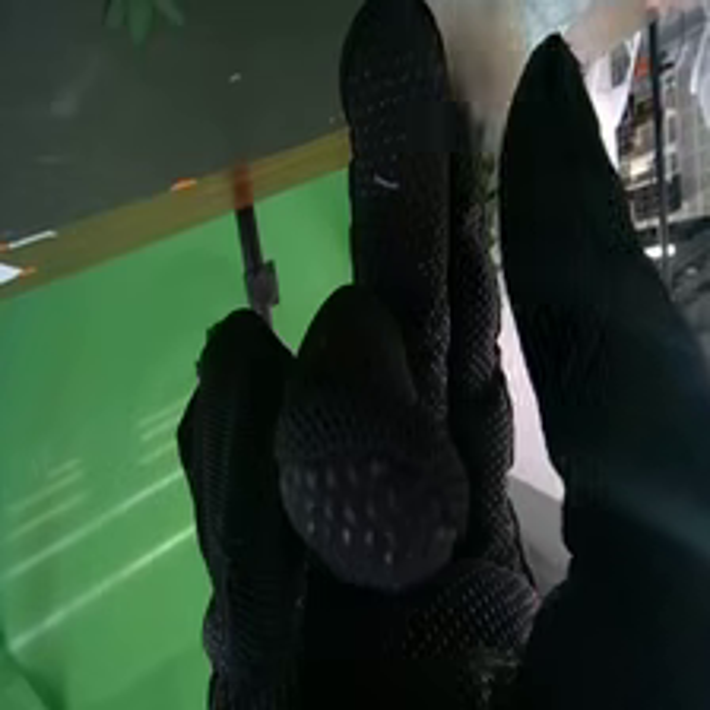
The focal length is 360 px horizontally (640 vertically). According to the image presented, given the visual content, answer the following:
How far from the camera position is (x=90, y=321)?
3.374ft

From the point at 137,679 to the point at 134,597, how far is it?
14.5 centimetres

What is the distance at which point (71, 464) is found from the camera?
3.440ft

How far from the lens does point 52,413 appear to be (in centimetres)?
102.2

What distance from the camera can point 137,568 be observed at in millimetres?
1095

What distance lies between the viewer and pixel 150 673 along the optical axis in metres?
1.105

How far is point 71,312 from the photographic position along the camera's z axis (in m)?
1.011

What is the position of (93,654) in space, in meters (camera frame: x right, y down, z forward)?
(-0.801, 0.514, 1.073)

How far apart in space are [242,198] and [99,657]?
113.7 cm

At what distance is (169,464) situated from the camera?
1.112m

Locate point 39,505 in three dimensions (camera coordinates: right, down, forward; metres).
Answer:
(-0.925, 0.250, 1.030)

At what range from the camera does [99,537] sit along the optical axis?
3.531 ft

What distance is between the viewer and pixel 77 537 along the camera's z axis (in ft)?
3.488

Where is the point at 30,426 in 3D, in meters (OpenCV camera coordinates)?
(-0.929, 0.118, 1.004)

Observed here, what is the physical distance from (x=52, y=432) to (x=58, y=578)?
24.9 cm

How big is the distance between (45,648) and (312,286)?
1.000 meters

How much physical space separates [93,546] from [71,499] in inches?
4.00

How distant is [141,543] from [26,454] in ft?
1.085
